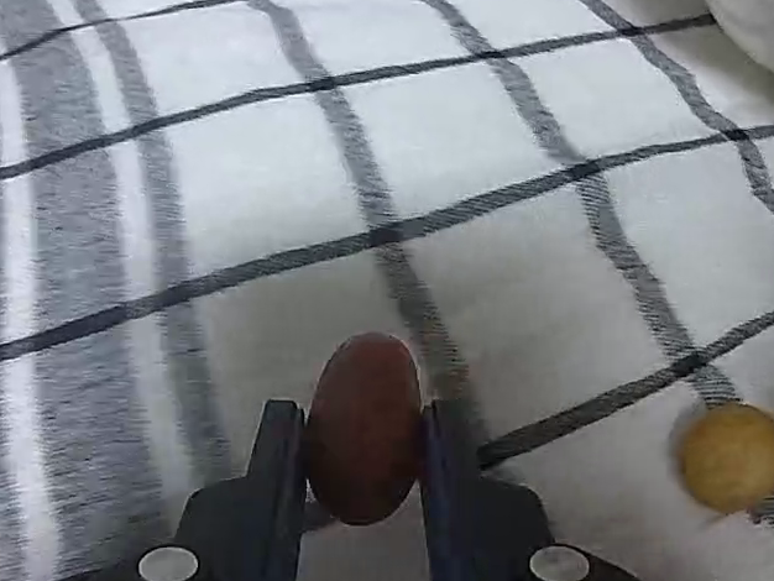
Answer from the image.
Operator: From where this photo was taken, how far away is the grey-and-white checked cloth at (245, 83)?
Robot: 23.0 cm
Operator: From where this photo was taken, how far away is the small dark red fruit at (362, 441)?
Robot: 11.3 cm
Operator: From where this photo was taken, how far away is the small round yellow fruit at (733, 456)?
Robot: 13.4 cm
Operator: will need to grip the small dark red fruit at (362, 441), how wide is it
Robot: 1.8 cm
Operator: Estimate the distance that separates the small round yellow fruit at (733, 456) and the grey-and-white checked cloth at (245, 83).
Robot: 17.1 cm
